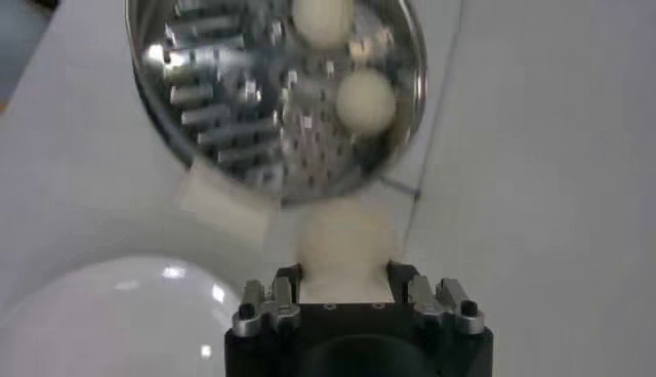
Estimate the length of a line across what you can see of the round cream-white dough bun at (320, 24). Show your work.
Actual size ≈ 6.6 cm
Edge pixels: (295, 24), (352, 24)
Size in pixels = 352 − 295 = 57 px
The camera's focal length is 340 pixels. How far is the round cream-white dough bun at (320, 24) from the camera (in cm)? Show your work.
Distance from the camera = focal length × actual size / size in pixels = 340 × 6.6 / 57 = 39.4 cm
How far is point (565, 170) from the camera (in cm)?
58.8
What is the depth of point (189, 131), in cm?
33.7
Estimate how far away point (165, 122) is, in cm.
31.4
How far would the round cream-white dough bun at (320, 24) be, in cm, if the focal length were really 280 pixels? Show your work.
Distance from the camera = focal length × actual size / size in pixels = 280 × 6.6 / 57 = 32.4 cm
